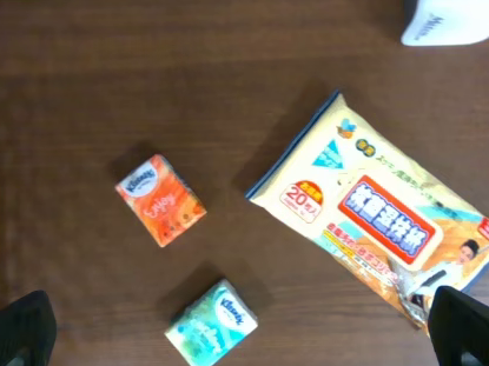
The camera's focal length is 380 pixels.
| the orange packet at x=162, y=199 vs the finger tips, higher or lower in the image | Higher |
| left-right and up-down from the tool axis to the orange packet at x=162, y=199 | Left 8 centimeters and down 11 centimeters |
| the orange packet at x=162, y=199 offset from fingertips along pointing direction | 24 centimeters |
